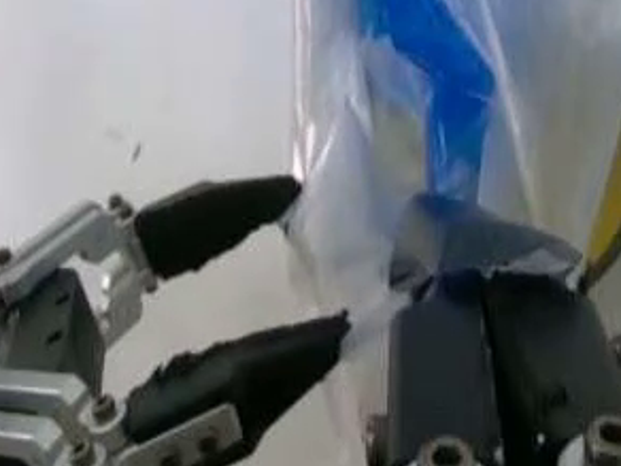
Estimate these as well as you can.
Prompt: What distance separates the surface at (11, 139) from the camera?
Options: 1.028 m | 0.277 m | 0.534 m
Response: 0.534 m

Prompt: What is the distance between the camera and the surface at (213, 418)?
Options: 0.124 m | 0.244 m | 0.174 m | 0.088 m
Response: 0.174 m

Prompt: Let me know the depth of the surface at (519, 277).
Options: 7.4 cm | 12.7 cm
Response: 12.7 cm

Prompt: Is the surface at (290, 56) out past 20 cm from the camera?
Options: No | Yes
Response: Yes

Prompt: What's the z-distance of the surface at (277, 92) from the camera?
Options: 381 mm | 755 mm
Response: 381 mm

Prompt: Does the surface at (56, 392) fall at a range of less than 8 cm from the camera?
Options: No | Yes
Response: No

